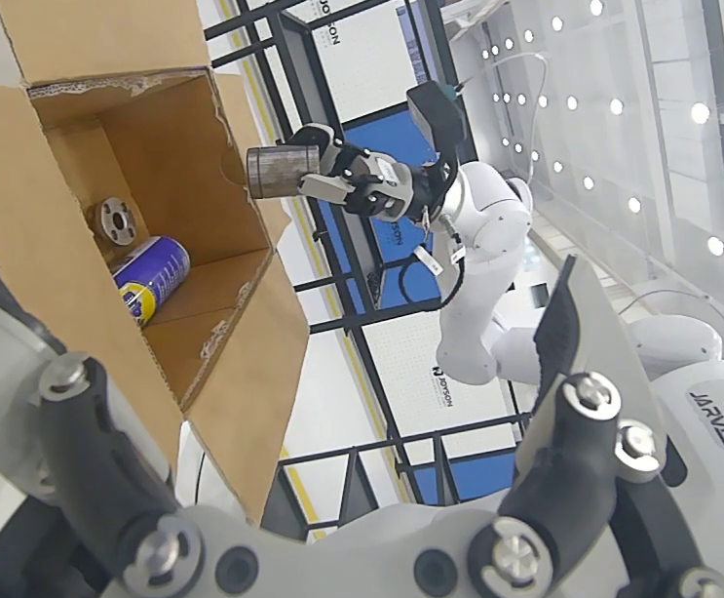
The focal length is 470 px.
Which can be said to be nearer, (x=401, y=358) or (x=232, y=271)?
(x=232, y=271)

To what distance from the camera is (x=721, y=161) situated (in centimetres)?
442.2

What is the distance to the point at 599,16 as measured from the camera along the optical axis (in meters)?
4.720

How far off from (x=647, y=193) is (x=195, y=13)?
19.242 feet

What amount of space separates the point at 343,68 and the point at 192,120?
108.66 inches

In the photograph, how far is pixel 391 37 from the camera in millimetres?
2832

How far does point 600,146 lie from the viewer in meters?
5.473

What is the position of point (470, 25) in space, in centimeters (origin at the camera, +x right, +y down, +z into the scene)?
(142.1, -352.9, 570.6)

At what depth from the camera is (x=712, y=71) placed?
414.6 cm

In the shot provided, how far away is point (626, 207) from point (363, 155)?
606.5 cm

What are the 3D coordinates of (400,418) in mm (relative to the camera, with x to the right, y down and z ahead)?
(304, 962, 3930)

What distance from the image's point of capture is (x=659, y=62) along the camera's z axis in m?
4.384

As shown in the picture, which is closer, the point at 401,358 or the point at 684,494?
the point at 684,494

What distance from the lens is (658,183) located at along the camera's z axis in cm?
492.2

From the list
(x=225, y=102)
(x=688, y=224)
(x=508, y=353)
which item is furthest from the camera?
(x=688, y=224)

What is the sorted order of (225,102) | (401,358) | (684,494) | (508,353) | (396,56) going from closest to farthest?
(684,494) < (225,102) < (508,353) < (396,56) < (401,358)

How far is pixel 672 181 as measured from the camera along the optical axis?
4805 millimetres

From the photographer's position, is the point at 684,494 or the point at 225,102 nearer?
the point at 684,494

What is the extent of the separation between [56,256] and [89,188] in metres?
0.330

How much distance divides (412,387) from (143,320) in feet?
11.348

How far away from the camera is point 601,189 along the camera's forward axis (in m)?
5.726

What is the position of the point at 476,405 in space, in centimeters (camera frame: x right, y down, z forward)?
(89.2, 82.6, 382.1)

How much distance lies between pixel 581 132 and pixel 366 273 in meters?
5.580
